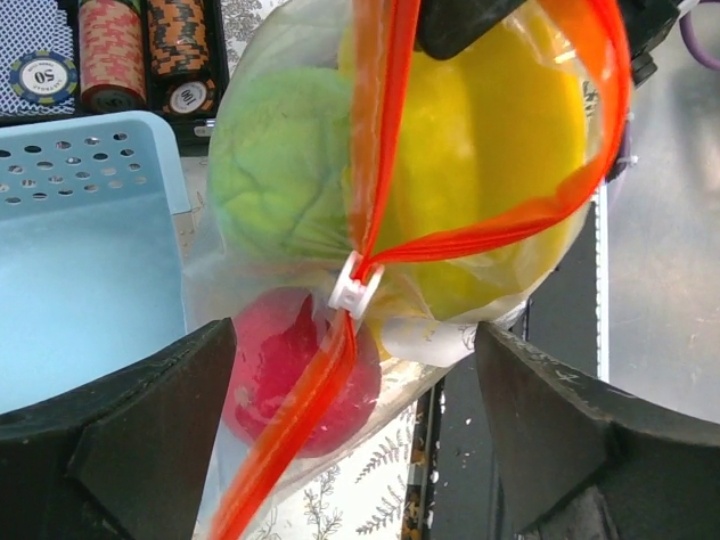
Input: How far is the blue basket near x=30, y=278 from where the fingertips are? Answer in a sentence.
Output: It's 26 centimetres.
Input: How far is the red apple from where the fingertips are? Answer in a sentence.
Output: It's 2 centimetres.
Input: How far is the bag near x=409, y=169 from where the fingertips are? Answer in a sentence.
Output: It's 6 centimetres.
